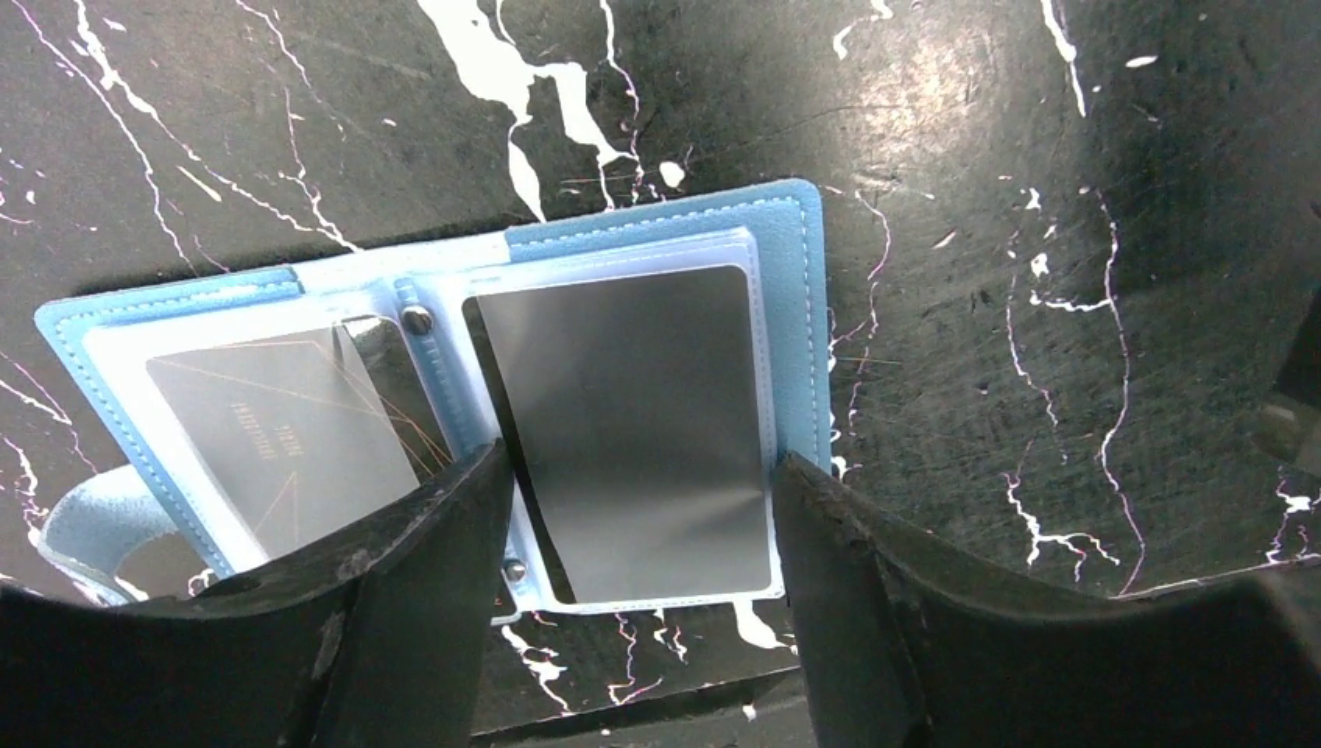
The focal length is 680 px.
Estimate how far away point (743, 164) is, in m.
0.121
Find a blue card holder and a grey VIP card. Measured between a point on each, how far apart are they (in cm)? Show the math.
Blue card holder: pixel (608, 335), depth ≈ 13.2 cm
Grey VIP card: pixel (299, 405), depth ≈ 14.9 cm
Offset in the image plane ≈ 7.1 cm
Depth offset = 14.9 - 13.2 = 1.7 cm
Straight-line distance = √(offset in the image plane² + depth offset²) = √(7.1² + 1.7²) = 7.3 cm
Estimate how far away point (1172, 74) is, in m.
0.111
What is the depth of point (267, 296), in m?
0.136
